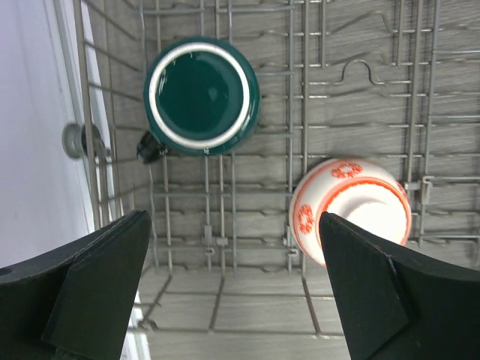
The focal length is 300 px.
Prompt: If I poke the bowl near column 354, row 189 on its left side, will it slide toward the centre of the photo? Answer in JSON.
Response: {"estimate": "no"}

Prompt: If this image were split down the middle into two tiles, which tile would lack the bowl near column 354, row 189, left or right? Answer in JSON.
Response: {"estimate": "left"}

